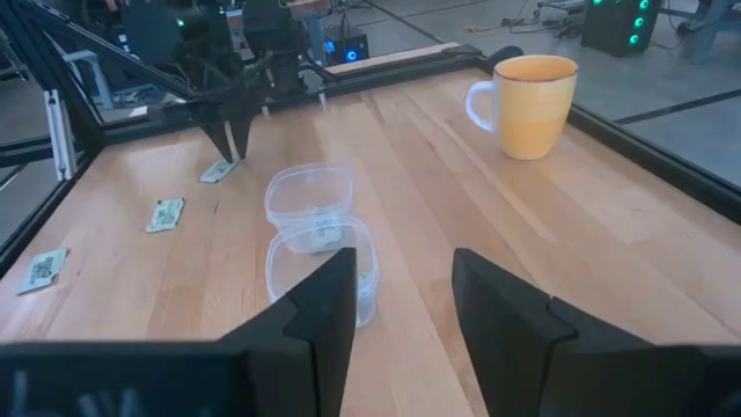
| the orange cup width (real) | 11 centimetres |
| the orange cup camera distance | 40 centimetres |
